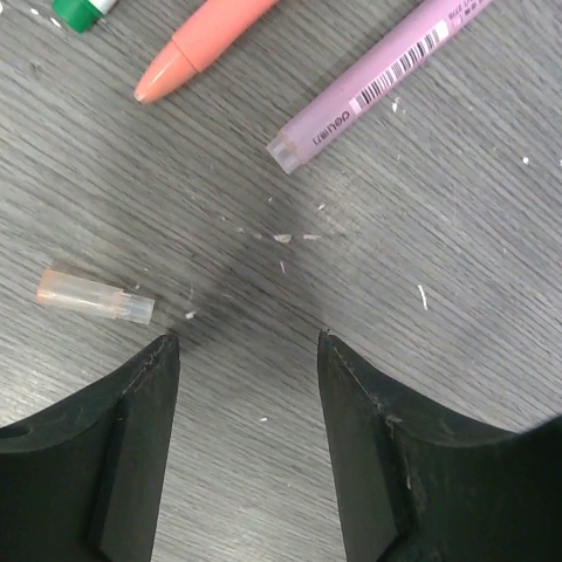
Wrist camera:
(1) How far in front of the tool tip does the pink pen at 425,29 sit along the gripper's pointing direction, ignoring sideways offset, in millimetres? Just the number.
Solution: 37
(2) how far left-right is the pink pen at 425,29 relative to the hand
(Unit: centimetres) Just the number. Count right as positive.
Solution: 4.5
